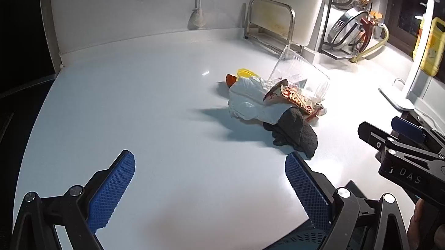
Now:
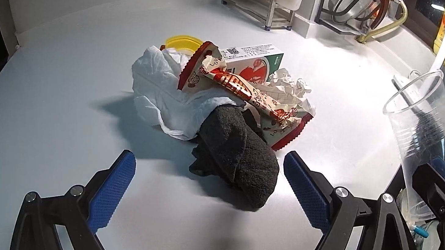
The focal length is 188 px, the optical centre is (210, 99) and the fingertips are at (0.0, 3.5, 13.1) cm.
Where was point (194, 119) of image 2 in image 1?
[275, 115]
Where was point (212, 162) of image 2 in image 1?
[286, 136]
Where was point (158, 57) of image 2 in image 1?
[248, 80]
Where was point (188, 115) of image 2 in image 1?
[270, 113]
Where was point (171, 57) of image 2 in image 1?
[255, 80]
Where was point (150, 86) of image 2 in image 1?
[243, 98]
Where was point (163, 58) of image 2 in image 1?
[250, 81]
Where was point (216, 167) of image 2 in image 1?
[289, 138]
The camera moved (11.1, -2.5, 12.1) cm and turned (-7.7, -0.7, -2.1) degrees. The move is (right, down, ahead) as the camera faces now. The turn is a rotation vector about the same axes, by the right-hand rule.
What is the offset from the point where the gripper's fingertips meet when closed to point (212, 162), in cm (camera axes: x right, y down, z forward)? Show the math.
Same point in image 1: (286, 136)
Lens distortion: too large to triangulate
Estimated depth ≈ 14.1 cm
Right of the camera ≈ 0.2 cm
Down from the camera ≈ 4.9 cm
From the fingertips = (right, down, depth) - fingertips = (0.2, 4.9, 14.1) - (0.0, 3.5, 13.1) = (0.2, 1.4, 1.0) cm
Between the fingers? maybe
